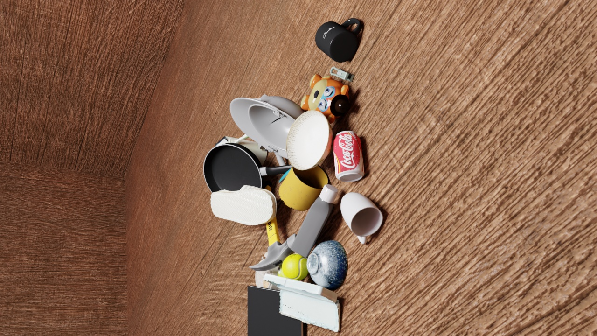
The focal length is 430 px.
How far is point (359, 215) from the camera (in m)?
0.881
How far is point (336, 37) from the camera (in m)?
1.031
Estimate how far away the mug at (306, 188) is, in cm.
109.2
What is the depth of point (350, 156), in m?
0.938
